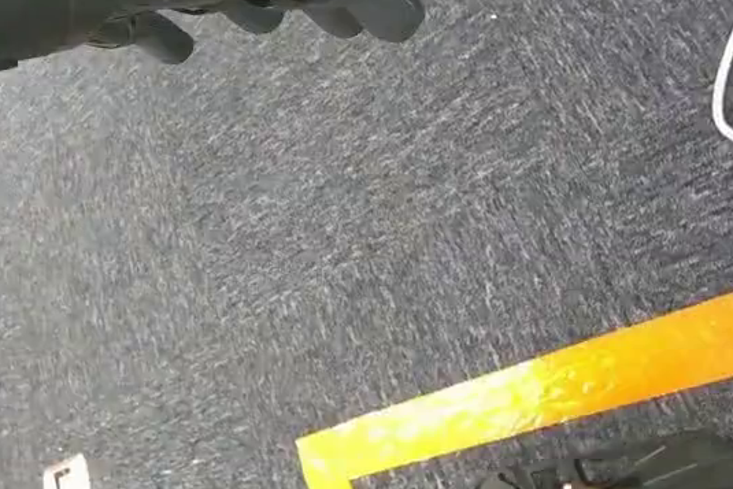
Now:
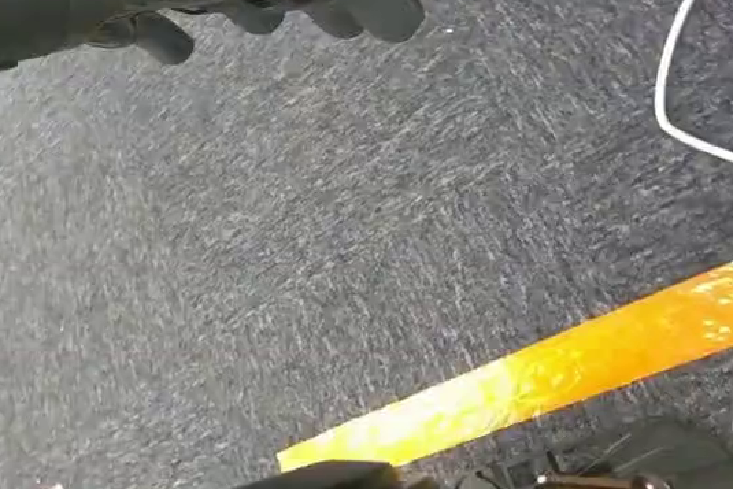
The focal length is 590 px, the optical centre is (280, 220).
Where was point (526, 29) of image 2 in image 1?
[577, 18]
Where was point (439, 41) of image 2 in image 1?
[481, 28]
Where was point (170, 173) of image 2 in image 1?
[199, 152]
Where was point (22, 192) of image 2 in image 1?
[52, 164]
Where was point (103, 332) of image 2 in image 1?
[127, 308]
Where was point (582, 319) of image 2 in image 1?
[619, 326]
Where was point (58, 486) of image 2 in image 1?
[79, 456]
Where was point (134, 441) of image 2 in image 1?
[155, 418]
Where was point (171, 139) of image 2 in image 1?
[201, 117]
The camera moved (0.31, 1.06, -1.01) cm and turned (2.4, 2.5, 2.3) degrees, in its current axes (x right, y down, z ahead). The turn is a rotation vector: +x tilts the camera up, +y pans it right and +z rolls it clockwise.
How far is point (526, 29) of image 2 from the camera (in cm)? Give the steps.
In image 1: (577, 18)
Lens distortion: small
With the camera's turn undone = (577, 18) rotated by (-2.4, -2.5, -2.3) degrees = (534, 38)
Disparity in y = 38 - 29 = 9 px, too small to triangulate
Depth ≈ 52.4 cm
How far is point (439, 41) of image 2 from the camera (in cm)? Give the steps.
In image 1: (481, 28)
Lens distortion: small
With the camera's turn undone = (481, 28) rotated by (-2.4, -2.5, -2.3) degrees = (443, 50)
Disparity in y = 50 - 41 = 9 px, too small to triangulate
Depth ≈ 57.2 cm
